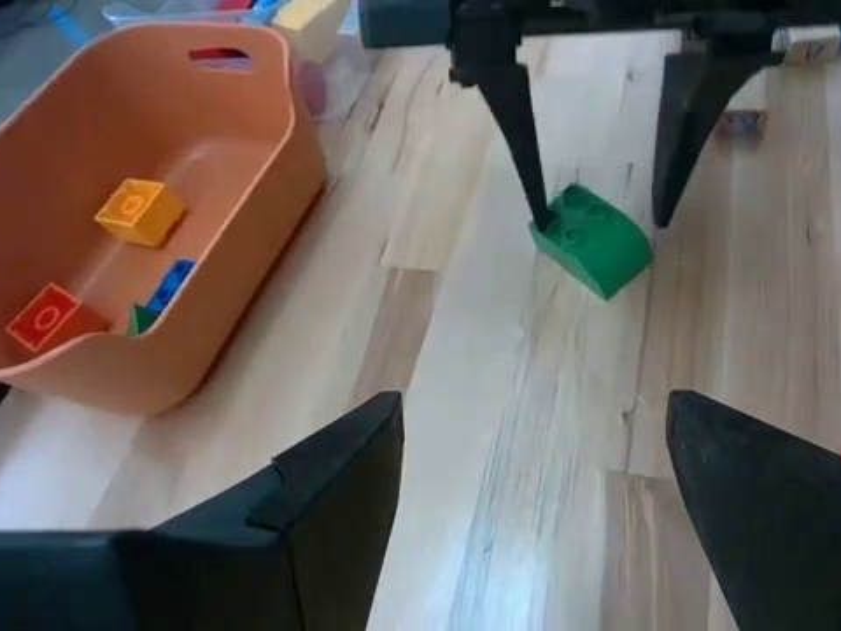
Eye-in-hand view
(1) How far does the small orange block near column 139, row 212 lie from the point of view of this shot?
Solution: 0.323 metres
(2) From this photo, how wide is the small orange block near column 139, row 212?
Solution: 0.042 metres
